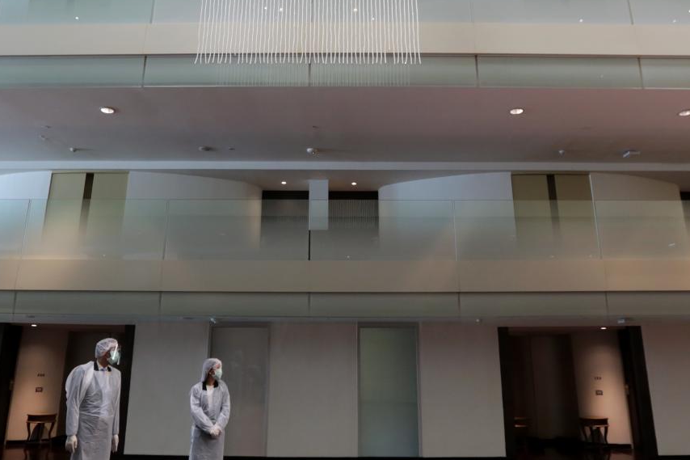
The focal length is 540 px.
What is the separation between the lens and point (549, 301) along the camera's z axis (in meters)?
7.97

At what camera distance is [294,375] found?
914cm

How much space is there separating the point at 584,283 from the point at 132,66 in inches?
276

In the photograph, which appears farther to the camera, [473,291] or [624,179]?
[624,179]

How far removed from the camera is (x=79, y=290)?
26.0 feet

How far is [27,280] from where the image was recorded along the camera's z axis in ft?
26.2

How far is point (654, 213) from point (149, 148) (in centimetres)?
805

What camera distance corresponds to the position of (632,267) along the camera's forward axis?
800 cm

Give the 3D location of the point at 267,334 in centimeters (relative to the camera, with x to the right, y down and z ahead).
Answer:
(-133, 177, 934)

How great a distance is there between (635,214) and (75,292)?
8472mm

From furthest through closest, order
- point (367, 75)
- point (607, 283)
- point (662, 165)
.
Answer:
1. point (662, 165)
2. point (607, 283)
3. point (367, 75)

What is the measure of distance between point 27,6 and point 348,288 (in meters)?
5.91

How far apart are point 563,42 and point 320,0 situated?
318 cm

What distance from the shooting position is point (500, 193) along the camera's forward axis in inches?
375

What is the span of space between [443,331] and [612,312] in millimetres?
2657

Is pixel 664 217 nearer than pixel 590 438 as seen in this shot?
Yes

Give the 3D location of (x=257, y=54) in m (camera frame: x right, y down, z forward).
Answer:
(-1.03, -2.08, 6.20)

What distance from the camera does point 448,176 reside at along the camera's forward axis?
9.69m

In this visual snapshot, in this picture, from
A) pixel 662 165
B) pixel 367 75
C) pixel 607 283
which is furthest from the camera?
pixel 662 165

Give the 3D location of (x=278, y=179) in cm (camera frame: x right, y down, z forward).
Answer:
(-126, -98, 1010)

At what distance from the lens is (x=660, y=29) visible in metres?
6.84

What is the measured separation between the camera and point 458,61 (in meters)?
6.74
